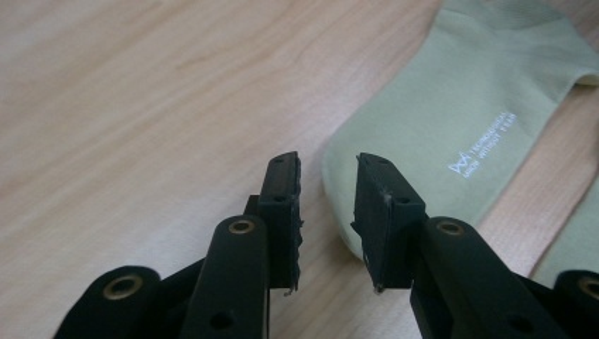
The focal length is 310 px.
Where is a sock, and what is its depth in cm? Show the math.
Pixel: (454, 119)
Opposite edges: (394, 79), (509, 178)
Size in the image = √((509 - 394)² + (178 - 79)²) = 152 px
True size ≈ 7.7 cm
Depth = focal length · true size / size in the image = 310 · 7.7 / 152 = 15.7 cm
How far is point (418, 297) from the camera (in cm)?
7.3
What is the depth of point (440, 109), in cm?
16.4
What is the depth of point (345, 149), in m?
0.15
